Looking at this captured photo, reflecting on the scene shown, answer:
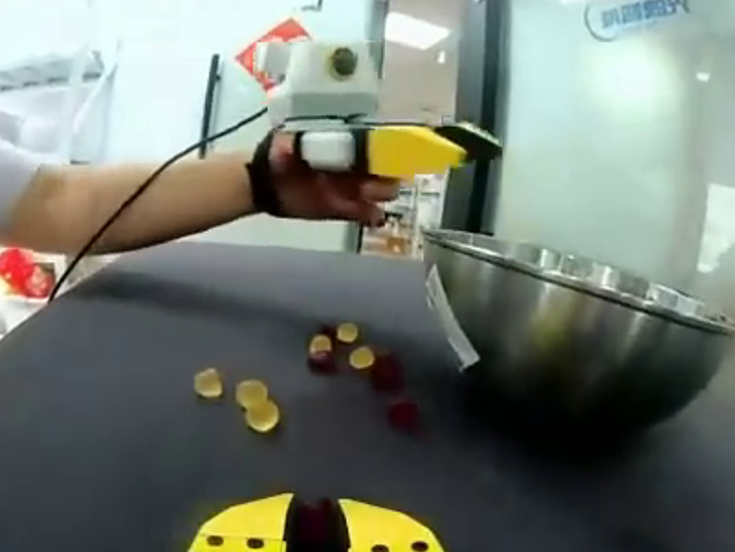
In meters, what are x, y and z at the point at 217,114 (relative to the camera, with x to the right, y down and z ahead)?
(-0.676, -0.779, 1.617)

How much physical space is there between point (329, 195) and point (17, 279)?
162.1cm

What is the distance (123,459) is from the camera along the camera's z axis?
0.358ft

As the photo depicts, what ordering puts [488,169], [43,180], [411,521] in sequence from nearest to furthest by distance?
[411,521]
[43,180]
[488,169]

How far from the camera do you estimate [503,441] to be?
177 mm

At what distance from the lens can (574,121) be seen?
24.69 inches

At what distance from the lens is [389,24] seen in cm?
165.1

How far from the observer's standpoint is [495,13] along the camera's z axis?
0.780 metres

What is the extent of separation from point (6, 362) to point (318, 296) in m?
0.292

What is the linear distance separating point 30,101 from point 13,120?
0.897 feet

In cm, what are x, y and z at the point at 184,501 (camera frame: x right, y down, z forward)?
(-5.8, 7.3, 10.0)

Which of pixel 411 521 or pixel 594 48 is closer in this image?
pixel 411 521

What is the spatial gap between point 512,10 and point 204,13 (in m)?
1.529

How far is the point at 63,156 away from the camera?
1.187 metres

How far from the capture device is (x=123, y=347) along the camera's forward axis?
20.0 centimetres

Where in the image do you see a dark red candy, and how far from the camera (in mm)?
(312, 523), 96 mm

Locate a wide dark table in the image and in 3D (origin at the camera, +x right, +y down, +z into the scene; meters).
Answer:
[41, 472], at (-0.113, 0.067, 0.086)

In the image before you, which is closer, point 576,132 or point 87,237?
point 87,237

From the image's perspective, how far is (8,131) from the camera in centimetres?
117.7

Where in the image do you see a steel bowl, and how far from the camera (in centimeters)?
[572,334], 13.5 centimeters
